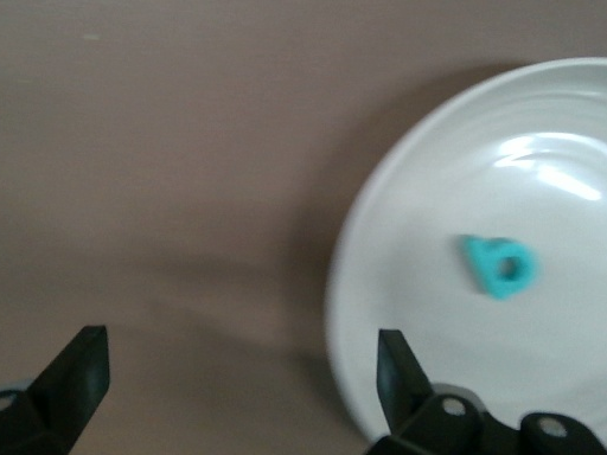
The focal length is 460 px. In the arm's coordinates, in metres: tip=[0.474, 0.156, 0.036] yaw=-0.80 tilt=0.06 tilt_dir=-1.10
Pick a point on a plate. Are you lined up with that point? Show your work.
Plate: at (536, 159)
Going straight down, the gripper lands at: (246, 292)
Offset right in the image ≈ 0.127 m
Offset up in the image ≈ 0.058 m
Image right, in the arm's axes = (cos(yaw), sin(yaw)) = (cos(-0.80), sin(-0.80)) = (0.697, -0.717)
Image up, in the arm's axes = (-sin(yaw), cos(yaw)) = (0.717, 0.697)
Move = offset right × image right + offset up × image up = 0.127 × (0.697, -0.717) + 0.058 × (0.717, 0.697) = (0.130, -0.051) m
New position = tip + move = (0.474, 0.156) + (0.130, -0.051) = (0.604, 0.105) m
Length of the move = √(0.130² + (-0.051)²) = 0.140 m
Lined up (within 0.02 m)? 0.140 ≥ 0.02, so no
